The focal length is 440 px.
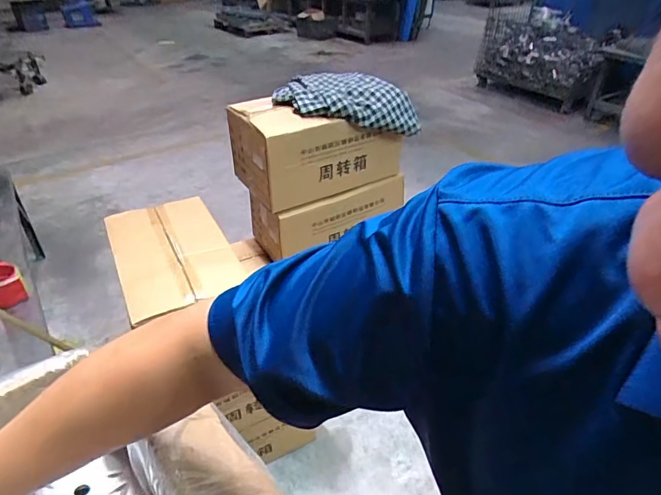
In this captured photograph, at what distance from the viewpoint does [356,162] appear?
118.3 centimetres

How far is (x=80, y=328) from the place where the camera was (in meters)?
1.673

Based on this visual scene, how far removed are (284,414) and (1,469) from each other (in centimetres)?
23.0

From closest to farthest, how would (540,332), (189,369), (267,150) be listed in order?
(540,332)
(189,369)
(267,150)

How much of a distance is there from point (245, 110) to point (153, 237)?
39.1cm

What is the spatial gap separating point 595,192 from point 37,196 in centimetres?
284.7

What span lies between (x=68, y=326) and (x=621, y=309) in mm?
1876

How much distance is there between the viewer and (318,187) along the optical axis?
3.847ft

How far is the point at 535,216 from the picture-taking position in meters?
0.202

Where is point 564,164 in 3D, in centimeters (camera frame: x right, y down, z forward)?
(11.9, -4.2, 22.3)

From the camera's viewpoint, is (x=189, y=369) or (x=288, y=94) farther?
(x=288, y=94)

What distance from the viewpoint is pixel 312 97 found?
1070 millimetres

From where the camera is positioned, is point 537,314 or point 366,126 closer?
point 537,314

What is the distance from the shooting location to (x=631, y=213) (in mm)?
182

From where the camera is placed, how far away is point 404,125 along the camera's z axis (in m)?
1.128

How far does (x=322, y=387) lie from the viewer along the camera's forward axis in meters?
0.269

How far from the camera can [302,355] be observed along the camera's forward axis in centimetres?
26.4

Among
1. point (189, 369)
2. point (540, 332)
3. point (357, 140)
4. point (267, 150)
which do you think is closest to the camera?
point (540, 332)

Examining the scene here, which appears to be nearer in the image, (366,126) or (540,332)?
(540,332)

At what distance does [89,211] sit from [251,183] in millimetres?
1583

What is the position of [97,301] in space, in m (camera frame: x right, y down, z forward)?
(-0.953, 0.221, 1.796)

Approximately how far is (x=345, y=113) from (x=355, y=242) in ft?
2.823

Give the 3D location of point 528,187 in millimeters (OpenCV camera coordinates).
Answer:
(96, -29, 213)
